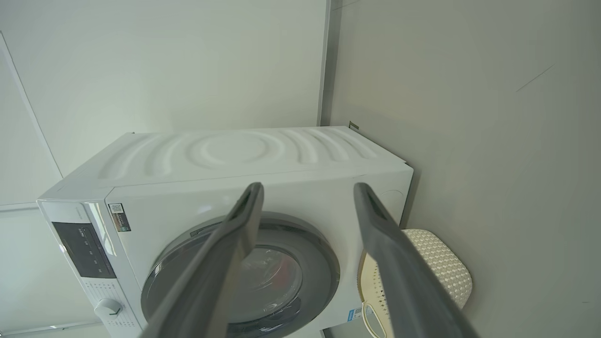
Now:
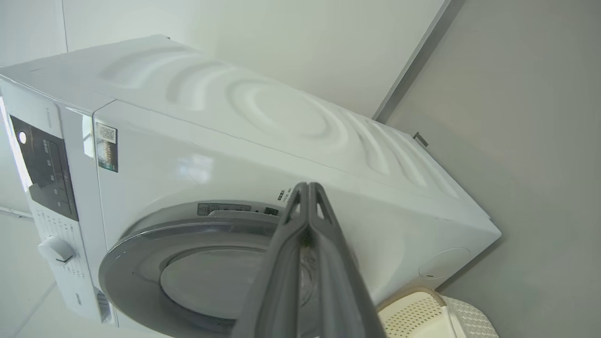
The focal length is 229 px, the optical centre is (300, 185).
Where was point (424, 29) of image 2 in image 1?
[318, 45]
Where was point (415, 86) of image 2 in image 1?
[335, 86]
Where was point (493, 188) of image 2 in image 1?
[403, 139]
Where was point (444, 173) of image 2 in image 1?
[370, 144]
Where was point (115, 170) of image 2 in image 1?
[129, 229]
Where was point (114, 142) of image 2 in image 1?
[122, 211]
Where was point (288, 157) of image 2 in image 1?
[235, 178]
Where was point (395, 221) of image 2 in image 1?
[326, 191]
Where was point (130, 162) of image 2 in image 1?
[137, 220]
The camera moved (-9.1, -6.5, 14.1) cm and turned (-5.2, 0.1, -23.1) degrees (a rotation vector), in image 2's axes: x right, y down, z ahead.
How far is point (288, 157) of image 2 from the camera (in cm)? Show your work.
Same point in image 1: (235, 178)
Lens distortion: small
Without the rotation = (235, 178) rotated by (5.2, -0.1, 23.1) degrees = (246, 132)
Disparity in x = 246 − 288 = -42 px
Pixels from centre = 246 − 300 = -54 px
Depth = (focal length × move right − pixels from centre × move ahead) ÷ disparity = (229 × (-9.1) − (-54) × 14.1) ÷ (-42) = (-2083.9 − (-761.4)) ÷ (-42) = -1322.5 ÷ (-42) = 31.5 cm
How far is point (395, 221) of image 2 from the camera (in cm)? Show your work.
Same point in image 1: (326, 191)
Lens distortion: small
Without the rotation = (326, 191) rotated by (5.2, -0.1, 23.1) degrees = (325, 180)
Disparity in x = 325 − 395 = -70 px
Pixels from centre = 325 − 300 = 25 px
Depth = (focal length × move right − pixels from centre × move ahead) ÷ disparity = (229 × (-9.1) − 25 × 14.1) ÷ (-70) = (-2083.9 − 352.5) ÷ (-70) = -2436.4 ÷ (-70) = 34.8 cm
